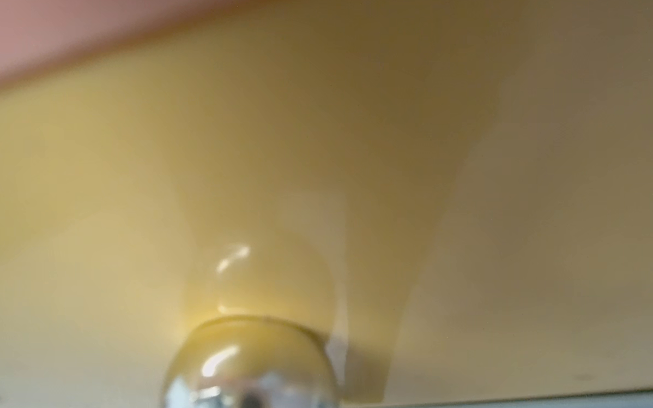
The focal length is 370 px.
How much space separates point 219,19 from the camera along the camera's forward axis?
3.0cm

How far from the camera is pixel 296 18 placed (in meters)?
0.030

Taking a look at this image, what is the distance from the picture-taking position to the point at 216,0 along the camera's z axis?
3.0 cm

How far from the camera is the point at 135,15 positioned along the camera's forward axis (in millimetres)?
31
